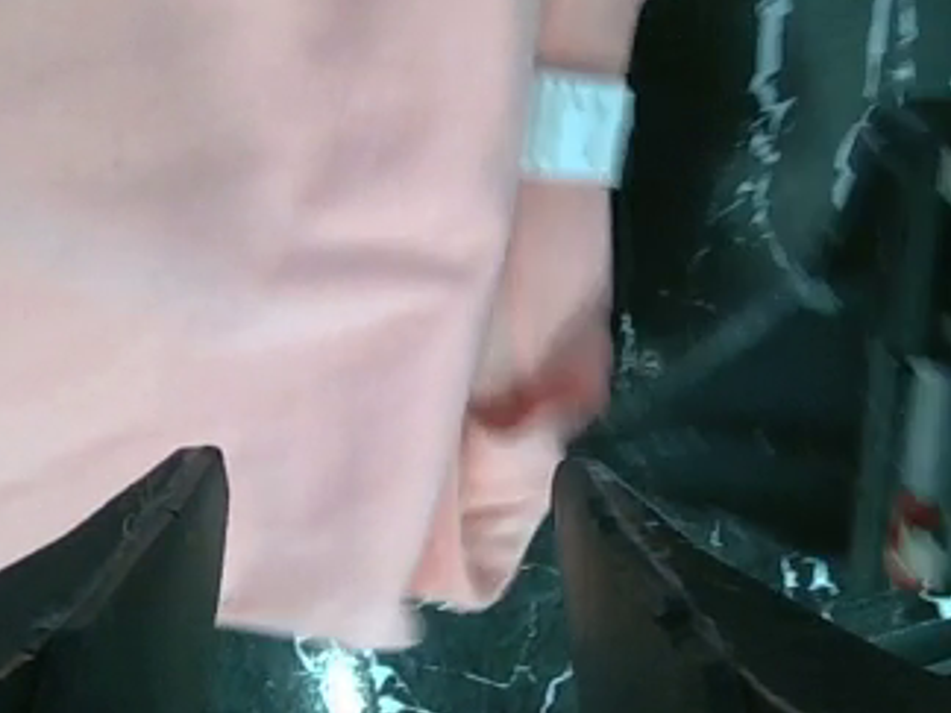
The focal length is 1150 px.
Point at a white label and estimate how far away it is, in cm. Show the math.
Position in the image: (579, 112)
Edges: (573, 180), (583, 78)
Apparent span = √((583 − 573)² + (180 − 78)²) = 102 px
Actual span ≈ 2.5 cm
Depth = focal length × actual span / apparent span = 1150 × 2.5 / 102 = 28.2 cm
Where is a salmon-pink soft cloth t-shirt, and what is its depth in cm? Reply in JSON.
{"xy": [42, 10], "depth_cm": 22.7}
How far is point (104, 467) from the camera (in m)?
0.26
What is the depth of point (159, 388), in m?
0.26
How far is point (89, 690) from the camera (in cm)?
9.0
